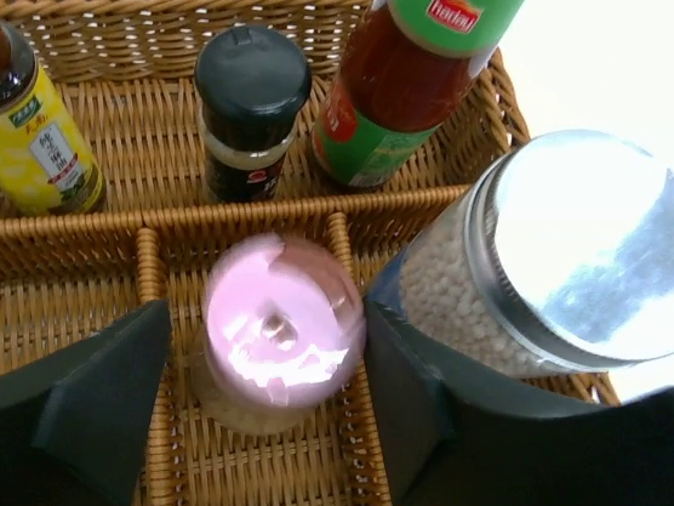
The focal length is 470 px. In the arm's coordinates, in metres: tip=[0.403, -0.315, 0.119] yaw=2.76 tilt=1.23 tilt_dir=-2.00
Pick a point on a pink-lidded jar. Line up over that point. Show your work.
Pink-lidded jar: at (279, 324)
Where the gripper would land: (262, 311)
Gap right in the image ≈ 0.002 m
Gap up in the image ≈ -0.009 m
Image right, in the arm's axes = (cos(yaw), sin(yaw)) = (cos(2.76), sin(2.76)) = (-0.928, 0.372)
Image up, in the arm's axes = (-sin(yaw), cos(yaw)) = (-0.372, -0.928)
Move = gap right × image right + gap up × image up = 0.002 × (-0.928, 0.372) + (-0.009) × (-0.372, -0.928) = (0.001, 0.009) m
Target = tip + move = (0.403, -0.315) + (0.001, 0.009) = (0.404, -0.306) m
Distance to move = √(0.001² + 0.009²) = 0.009 m
Already lined up (within 0.02 m)? 0.009 < 0.02, so yes
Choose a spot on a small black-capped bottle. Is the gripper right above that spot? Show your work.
Small black-capped bottle: at (253, 84)
Where the gripper would land: (262, 311)
Gap right in the image ≈ -0.005 m
Gap up in the image ≈ 0.075 m
Image right, in the arm's axes = (cos(yaw), sin(yaw)) = (cos(2.76), sin(2.76)) = (-0.928, 0.372)
Image up, in the arm's axes = (-sin(yaw), cos(yaw)) = (-0.372, -0.928)
Move = gap right × image right + gap up × image up = -0.005 × (-0.928, 0.372) + 0.075 × (-0.372, -0.928) = (-0.023, -0.071) m
Target = tip + move = (0.403, -0.315) + (-0.023, -0.071) = (0.380, -0.386) m
Distance to move = √((-0.023)² + (-0.071)²) = 0.075 m
Lined up (within 0.02 m)? 0.075 ≥ 0.02, so no
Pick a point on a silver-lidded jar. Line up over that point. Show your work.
Silver-lidded jar: at (559, 265)
Where the gripper would land: (262, 311)
Gap right in the image ≈ 0.061 m
Gap up in the image ≈ 0.000 m
Image right, in the arm's axes = (cos(yaw), sin(yaw)) = (cos(2.76), sin(2.76)) = (-0.928, 0.372)
Image up, in the arm's axes = (-sin(yaw), cos(yaw)) = (-0.372, -0.928)
Move = gap right × image right + gap up × image up = 0.061 × (-0.928, 0.372) + 0.000 × (-0.372, -0.928) = (-0.057, 0.023) m
Target = tip + move = (0.403, -0.315) + (-0.057, 0.023) = (0.346, -0.292) m
Distance to move = √((-0.057)² + 0.023²) = 0.061 m
Already lined up (within 0.02 m)? 0.061 ≥ 0.02, so no
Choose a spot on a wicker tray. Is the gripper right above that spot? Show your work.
Wicker tray: at (238, 223)
Where the gripper would land: (262, 311)
Gap right in the image ≈ -0.005 m
Gap up in the image ≈ 0.051 m
Image right, in the arm's axes = (cos(yaw), sin(yaw)) = (cos(2.76), sin(2.76)) = (-0.928, 0.372)
Image up, in the arm's axes = (-sin(yaw), cos(yaw)) = (-0.372, -0.928)
Move = gap right × image right + gap up × image up = -0.005 × (-0.928, 0.372) + 0.051 × (-0.372, -0.928) = (-0.014, -0.049) m
Target = tip + move = (0.403, -0.315) + (-0.014, -0.049) = (0.389, -0.364) m
Distance to move = √((-0.014)² + (-0.049)²) = 0.051 m
Lined up (within 0.02 m)? 0.051 ≥ 0.02, so no
